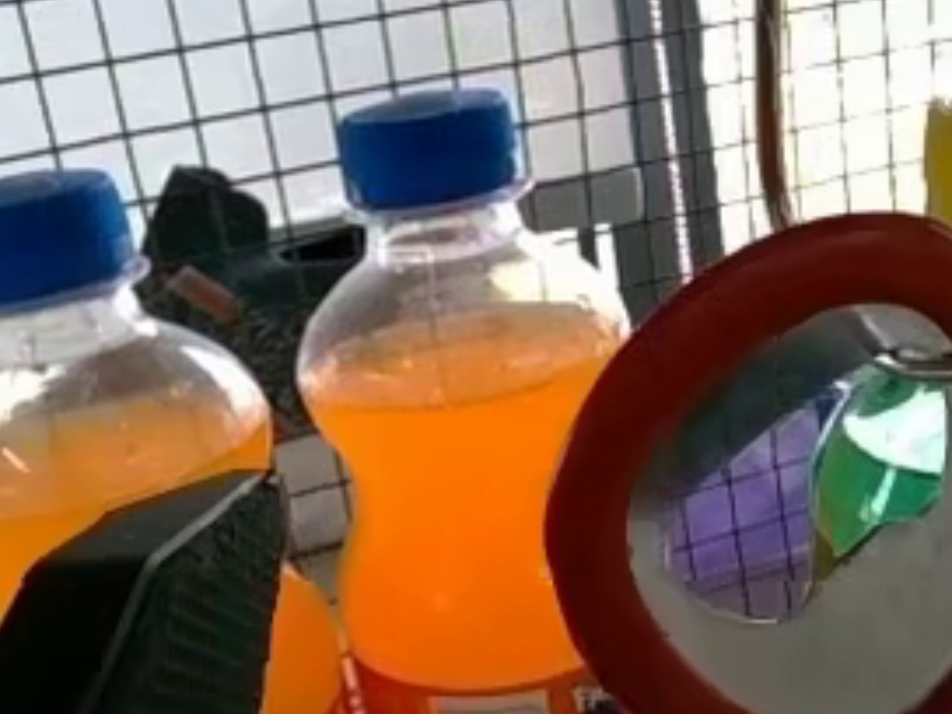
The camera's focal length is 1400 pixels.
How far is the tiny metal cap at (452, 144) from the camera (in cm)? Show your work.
Physical span ≈ 3.1 cm
Edge pixels: (340, 163), (516, 134)
Span in pixels = √((516 − 340)² + (163 − 134)²) = 178 px
Distance = focal length × physical span ÷ span in pixels = 1400 × 3.1 ÷ 178 = 24.4 cm
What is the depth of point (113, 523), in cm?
8.9
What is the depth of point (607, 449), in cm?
11.7
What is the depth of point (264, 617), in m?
0.101
